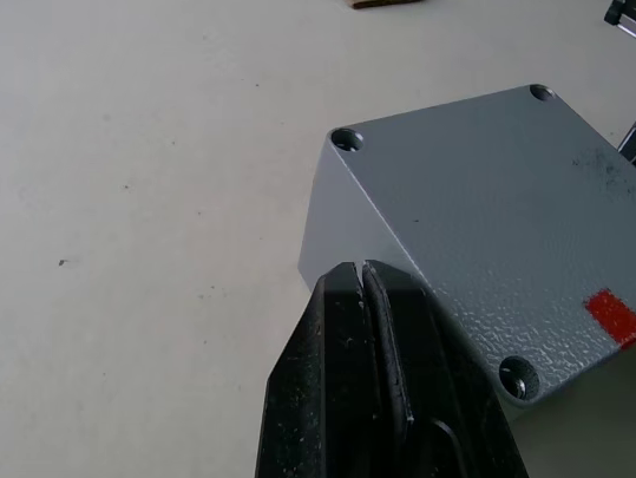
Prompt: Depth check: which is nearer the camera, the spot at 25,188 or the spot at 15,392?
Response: spot at 15,392

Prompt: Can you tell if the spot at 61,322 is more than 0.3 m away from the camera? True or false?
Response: false

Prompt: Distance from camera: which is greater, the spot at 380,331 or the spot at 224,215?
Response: spot at 224,215

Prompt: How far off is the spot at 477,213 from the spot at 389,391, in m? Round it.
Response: 0.05

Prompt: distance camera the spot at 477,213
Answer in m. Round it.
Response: 0.10

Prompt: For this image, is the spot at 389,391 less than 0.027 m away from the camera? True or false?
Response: false

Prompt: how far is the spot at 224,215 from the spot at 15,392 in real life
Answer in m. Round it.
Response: 0.08

